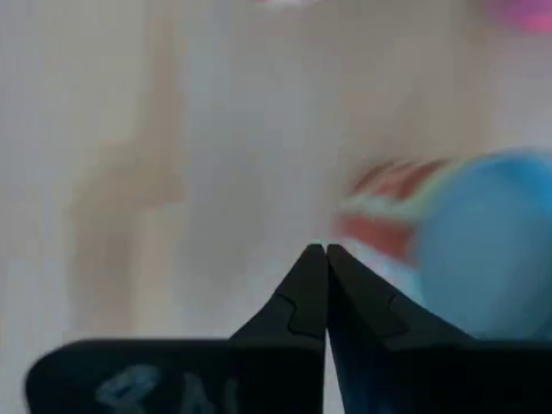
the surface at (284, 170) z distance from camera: 11.8 in
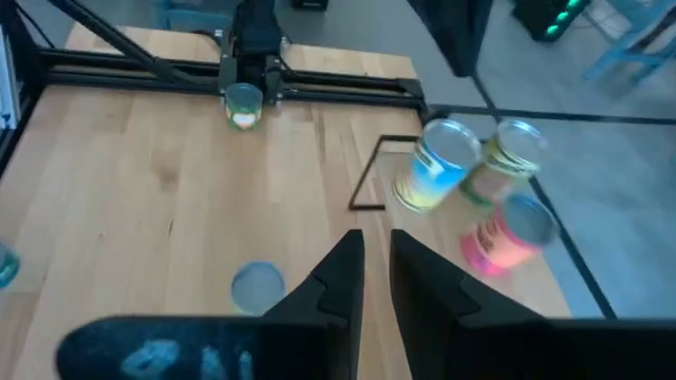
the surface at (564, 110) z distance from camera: 97.0 in
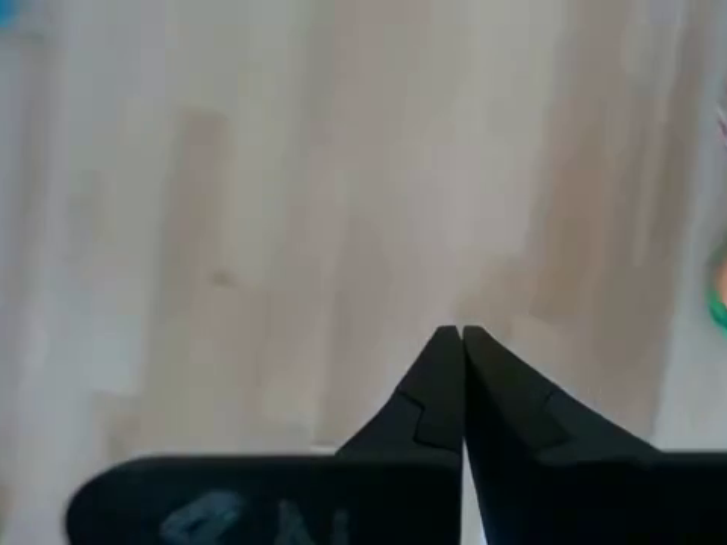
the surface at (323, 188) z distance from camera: 14.9 in
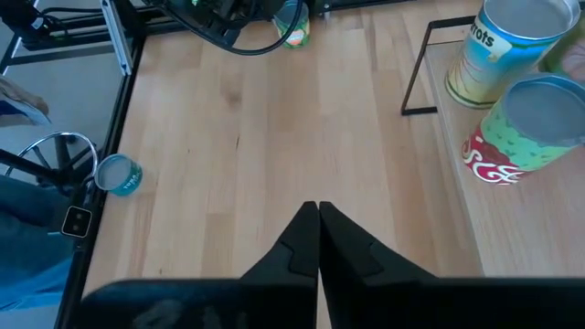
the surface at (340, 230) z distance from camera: 3.2 in
